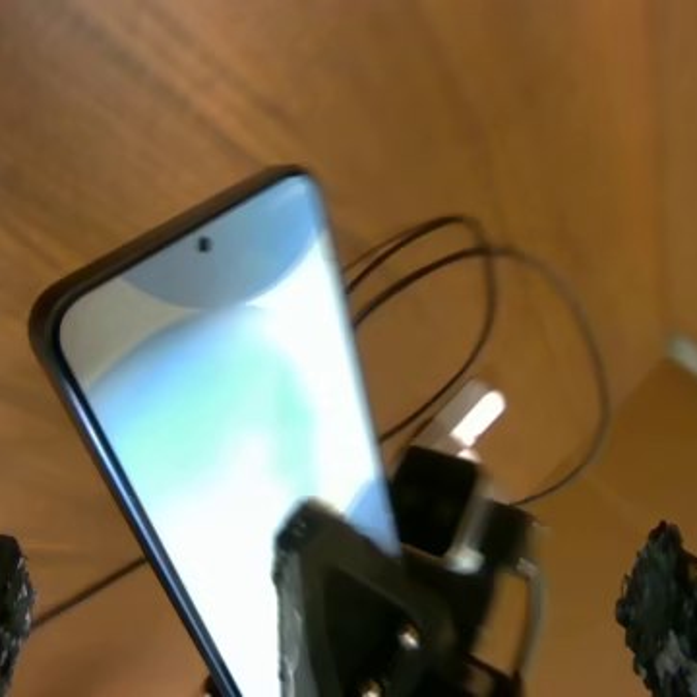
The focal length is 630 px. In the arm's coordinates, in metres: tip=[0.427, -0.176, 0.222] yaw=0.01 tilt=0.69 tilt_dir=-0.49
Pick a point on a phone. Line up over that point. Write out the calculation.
Phone: pixel (190, 335)
Where the gripper would land: (175, 361)
Gap right in the picture: about 0.005 m
Gap up in the picture: about 0.003 m
Picture right, in the arm's axes = (cos(yaw), sin(yaw)) = (cos(0.01), sin(0.01)) = (1.000, 0.010)
Picture up, in the arm's axes = (-sin(yaw), cos(yaw)) = (-0.010, 1.000)
Move = gap right * picture right + gap up * picture up = 0.005 * (1.000, 0.010) + 0.003 * (-0.010, 1.000) = (0.005, 0.003) m
Target = tip + move = (0.427, -0.176) + (0.005, 0.003) = (0.432, -0.173) m
Length of the move = sqrt(0.005^2 + 0.003^2) = 0.006 m
Lined up before the move (within 0.02 m)? 0.006 < 0.02, so yes
